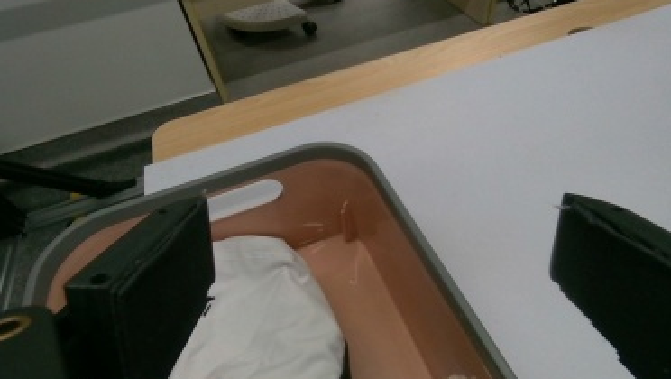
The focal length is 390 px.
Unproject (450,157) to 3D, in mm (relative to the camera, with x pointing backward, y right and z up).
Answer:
(-352, 103, 28)

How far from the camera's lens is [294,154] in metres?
0.247

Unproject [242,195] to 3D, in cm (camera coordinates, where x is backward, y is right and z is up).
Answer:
(-28.4, -6.7, -0.5)

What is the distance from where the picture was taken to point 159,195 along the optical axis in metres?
0.233

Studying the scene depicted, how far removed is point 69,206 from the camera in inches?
47.93

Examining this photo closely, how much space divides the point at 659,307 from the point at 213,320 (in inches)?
7.87

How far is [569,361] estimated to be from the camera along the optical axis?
23.1 centimetres

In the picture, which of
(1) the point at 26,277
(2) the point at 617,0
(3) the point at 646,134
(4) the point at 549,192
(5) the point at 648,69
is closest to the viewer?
(4) the point at 549,192

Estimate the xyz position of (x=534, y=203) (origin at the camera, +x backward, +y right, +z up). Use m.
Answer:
(-0.310, 0.159, -0.011)

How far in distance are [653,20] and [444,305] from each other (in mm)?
501

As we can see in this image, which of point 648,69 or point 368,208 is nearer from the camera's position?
point 368,208

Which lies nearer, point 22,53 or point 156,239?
point 156,239

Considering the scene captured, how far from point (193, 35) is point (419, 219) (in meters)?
1.235

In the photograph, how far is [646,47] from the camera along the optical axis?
16.85 inches

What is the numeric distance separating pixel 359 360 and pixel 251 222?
0.378ft

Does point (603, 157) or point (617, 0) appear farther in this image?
point (617, 0)

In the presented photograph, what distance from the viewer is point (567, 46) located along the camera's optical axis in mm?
445

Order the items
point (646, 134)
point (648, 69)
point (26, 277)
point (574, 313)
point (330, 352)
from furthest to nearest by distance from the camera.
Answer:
point (26, 277), point (648, 69), point (646, 134), point (574, 313), point (330, 352)

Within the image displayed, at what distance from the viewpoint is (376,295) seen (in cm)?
26.8

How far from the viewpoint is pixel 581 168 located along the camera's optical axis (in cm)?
32.7

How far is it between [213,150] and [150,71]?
111.1 cm

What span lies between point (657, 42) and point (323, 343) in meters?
0.500

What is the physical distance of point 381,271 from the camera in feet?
0.888
